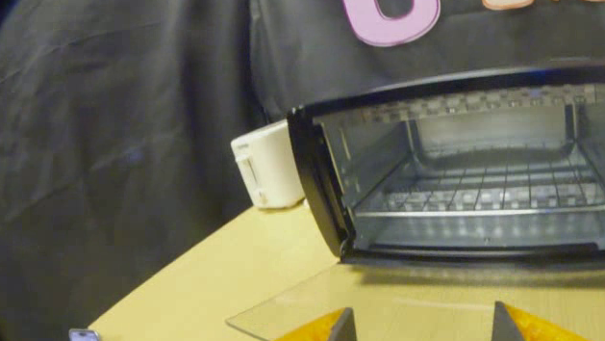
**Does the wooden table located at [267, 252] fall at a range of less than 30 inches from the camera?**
yes

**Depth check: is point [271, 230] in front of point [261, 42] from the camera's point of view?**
yes

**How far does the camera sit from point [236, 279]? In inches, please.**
15.6 inches

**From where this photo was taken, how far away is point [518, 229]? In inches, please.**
8.9 inches

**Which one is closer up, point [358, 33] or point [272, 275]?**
point [272, 275]

